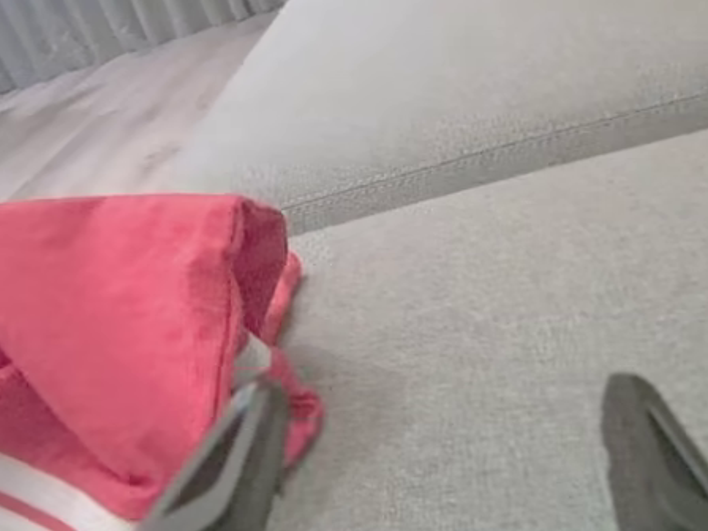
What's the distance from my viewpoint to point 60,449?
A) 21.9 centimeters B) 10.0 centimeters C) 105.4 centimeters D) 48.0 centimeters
A
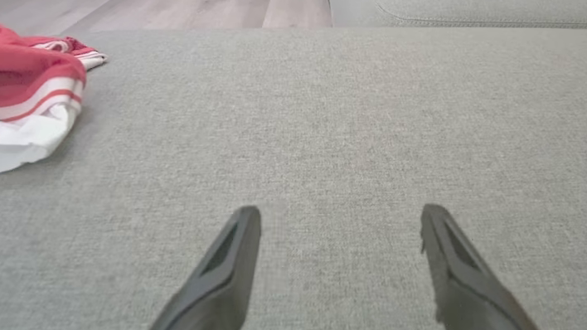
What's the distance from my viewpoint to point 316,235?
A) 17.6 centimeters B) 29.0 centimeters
A
